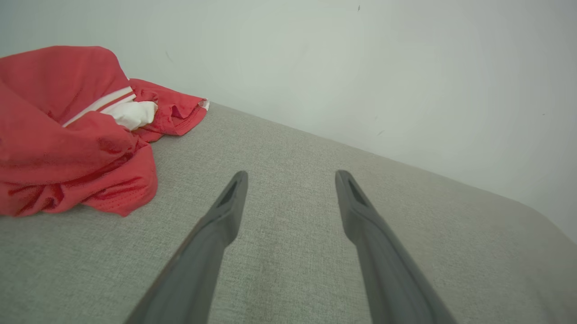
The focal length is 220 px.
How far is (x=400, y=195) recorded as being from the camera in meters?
0.349

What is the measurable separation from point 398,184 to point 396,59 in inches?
12.91

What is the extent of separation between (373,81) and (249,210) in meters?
0.483

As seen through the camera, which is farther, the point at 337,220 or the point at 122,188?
the point at 337,220

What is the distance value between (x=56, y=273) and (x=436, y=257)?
36.6cm

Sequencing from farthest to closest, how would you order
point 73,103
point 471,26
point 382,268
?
point 471,26 → point 73,103 → point 382,268

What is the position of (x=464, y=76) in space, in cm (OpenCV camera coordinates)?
(42.5, -23.4, 51.9)

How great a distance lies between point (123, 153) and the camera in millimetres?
187

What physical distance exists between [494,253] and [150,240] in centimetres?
42.8

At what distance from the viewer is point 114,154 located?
17.9cm

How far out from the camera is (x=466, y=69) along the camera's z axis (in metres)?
0.511

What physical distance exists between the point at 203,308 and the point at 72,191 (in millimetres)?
181

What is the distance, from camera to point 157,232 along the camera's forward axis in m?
0.190

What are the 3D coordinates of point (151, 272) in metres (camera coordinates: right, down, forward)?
(-0.108, 0.079, 0.166)

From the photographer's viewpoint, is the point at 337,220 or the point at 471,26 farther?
the point at 471,26

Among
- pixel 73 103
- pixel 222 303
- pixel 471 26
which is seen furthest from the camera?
pixel 471 26

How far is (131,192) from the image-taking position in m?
0.194

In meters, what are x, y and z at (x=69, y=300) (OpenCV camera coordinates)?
(-0.152, 0.089, 0.140)

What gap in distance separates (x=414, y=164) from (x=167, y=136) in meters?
0.655

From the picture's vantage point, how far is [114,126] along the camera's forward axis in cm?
17.1

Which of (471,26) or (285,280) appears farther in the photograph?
(471,26)

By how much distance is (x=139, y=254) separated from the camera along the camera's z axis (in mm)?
173

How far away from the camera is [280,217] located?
0.239 metres
